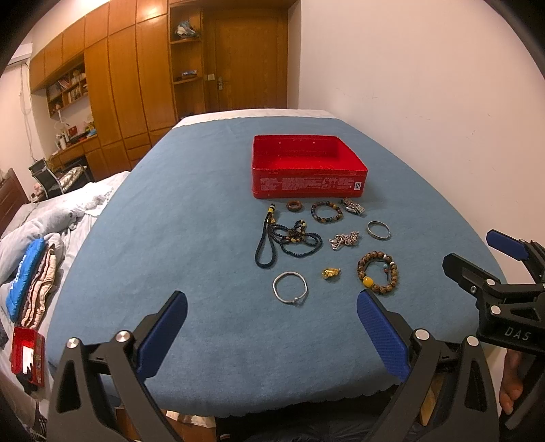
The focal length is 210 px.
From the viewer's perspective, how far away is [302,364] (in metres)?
0.200

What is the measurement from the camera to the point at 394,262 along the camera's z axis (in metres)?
0.293

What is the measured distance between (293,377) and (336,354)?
57 mm

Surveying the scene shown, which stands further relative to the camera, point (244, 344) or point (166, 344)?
point (244, 344)

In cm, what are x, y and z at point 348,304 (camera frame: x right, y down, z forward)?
(10.2, 9.8, 25.2)

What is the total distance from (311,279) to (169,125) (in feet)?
7.633

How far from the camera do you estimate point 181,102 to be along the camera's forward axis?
6.214 feet

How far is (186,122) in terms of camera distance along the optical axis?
39.91 inches

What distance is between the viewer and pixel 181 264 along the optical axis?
30.1 centimetres

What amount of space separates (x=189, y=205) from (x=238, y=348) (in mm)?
308

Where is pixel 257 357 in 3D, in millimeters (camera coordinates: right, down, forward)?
(-17, 144, 207)

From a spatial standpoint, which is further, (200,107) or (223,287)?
(200,107)

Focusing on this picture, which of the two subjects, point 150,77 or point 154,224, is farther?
point 150,77

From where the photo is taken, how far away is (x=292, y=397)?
17.5cm

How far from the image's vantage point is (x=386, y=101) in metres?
0.707

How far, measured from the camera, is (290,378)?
19.0 centimetres

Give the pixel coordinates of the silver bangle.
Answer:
(290,287)

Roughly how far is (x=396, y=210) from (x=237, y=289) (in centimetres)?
37.4
